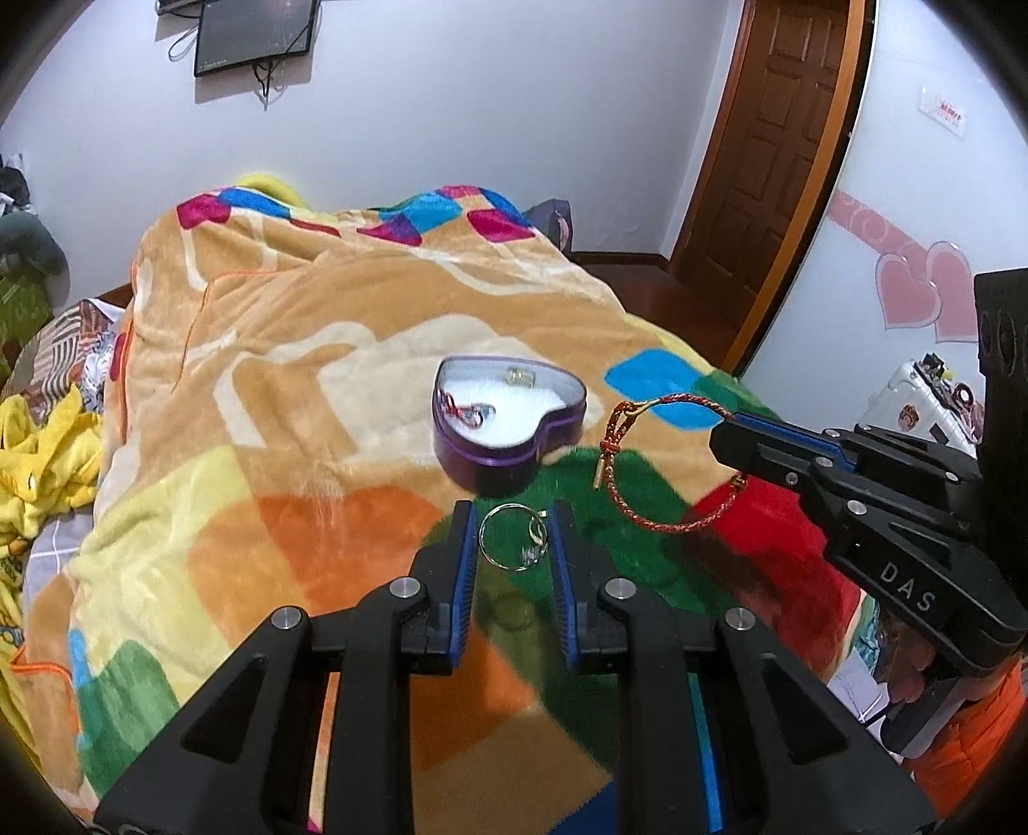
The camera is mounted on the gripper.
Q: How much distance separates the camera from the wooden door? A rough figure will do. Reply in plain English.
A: The camera is 112 cm from the wooden door.
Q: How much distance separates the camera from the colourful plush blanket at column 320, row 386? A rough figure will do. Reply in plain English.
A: The camera is 26 cm from the colourful plush blanket.
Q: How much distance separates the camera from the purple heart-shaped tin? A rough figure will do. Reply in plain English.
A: The camera is 24 cm from the purple heart-shaped tin.
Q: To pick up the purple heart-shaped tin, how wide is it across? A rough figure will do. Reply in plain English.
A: Around 9 cm, I'd say.
